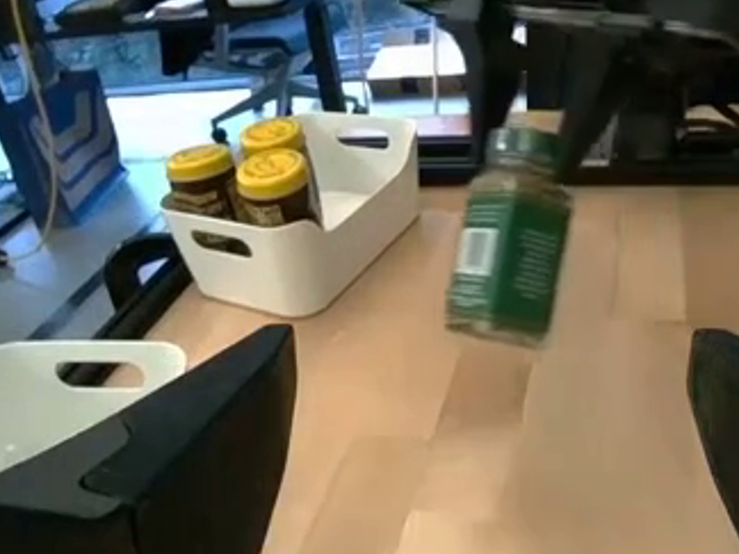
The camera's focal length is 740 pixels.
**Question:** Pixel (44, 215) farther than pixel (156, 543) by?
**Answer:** 2714 millimetres behind.

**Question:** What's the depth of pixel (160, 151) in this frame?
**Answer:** 3225 millimetres or so.

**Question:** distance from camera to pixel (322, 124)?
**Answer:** About 670 millimetres.

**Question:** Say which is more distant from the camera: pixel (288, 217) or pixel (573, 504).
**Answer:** That would be pixel (288, 217).

